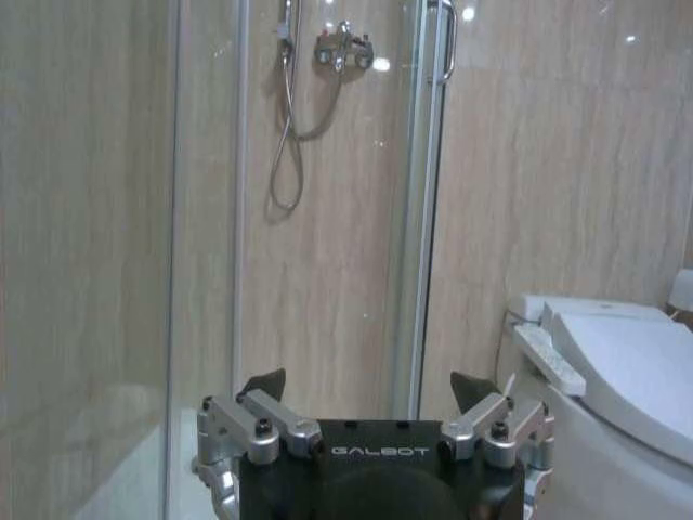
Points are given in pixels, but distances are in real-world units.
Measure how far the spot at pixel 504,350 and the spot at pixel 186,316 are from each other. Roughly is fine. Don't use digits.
one hundred thirteen centimetres
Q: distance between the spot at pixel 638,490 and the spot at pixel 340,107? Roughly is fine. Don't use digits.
one hundred seventeen centimetres
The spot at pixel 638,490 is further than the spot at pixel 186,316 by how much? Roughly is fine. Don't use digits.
twenty-five centimetres
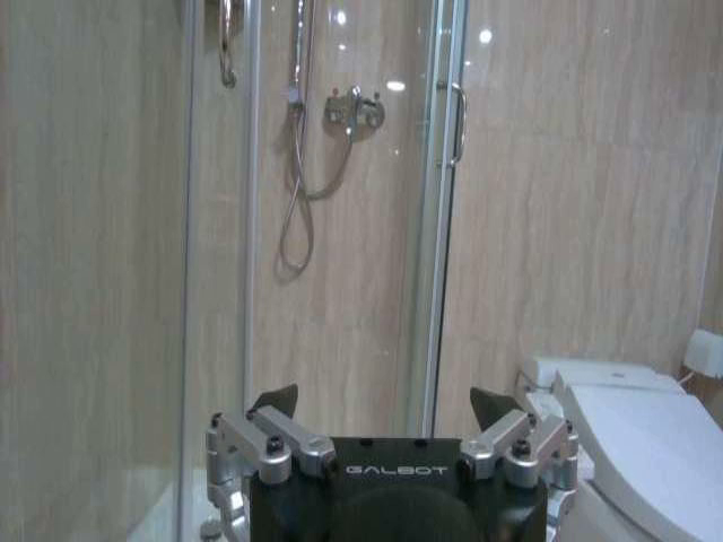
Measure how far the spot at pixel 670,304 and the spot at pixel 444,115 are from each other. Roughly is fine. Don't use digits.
one hundred sixteen centimetres
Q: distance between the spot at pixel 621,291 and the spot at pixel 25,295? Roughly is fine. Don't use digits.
one hundred seventy-two centimetres
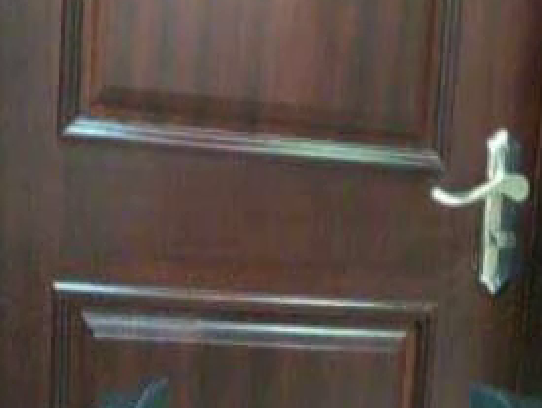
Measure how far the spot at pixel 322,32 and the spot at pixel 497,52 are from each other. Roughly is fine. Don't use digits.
twenty-two centimetres
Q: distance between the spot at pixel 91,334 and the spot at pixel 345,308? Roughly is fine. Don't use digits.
thirty centimetres
